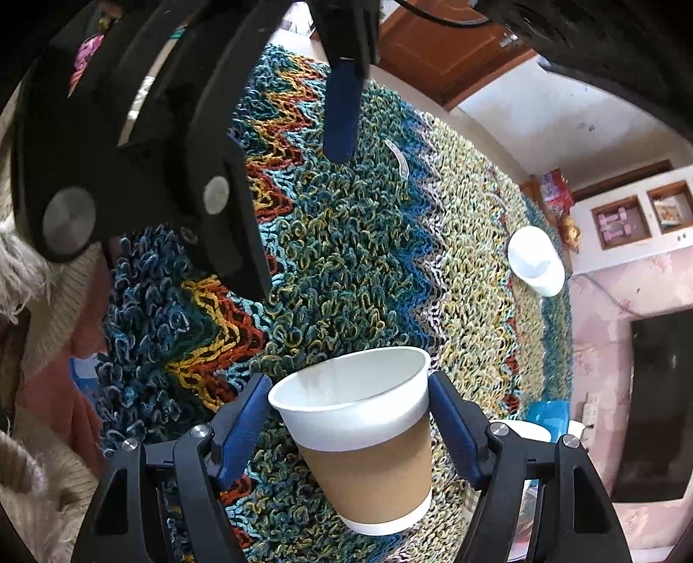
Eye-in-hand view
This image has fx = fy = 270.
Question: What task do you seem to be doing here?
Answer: I seem to be picking up or placing a paper cup on the knitted cloth.

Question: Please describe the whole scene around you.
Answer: A multicoloured knitted cloth with zigzag stripes fills much of the view, with a paper cup between my gripper's fingers and other cups farther off. The view is tilted, and behind the cloth there are a pink patterned wall, a dark screen-like panel, white shelving with small items and a brown wooden door. Black mechanical parts also reach in from the top of the view.

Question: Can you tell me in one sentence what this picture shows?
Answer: A black gripper with blue fingertips is holding a white paper cup with a brown band over a colourful knitted cloth.

Question: How much distance separates the camera from the brown sleeve located at [368, 459]? Round it.
Answer: It's about 9 cm away.

Question: Depth of the point at [199, 339] from the viewer? Round it.
Answer: The camera is 12 cm from the point at [199, 339].

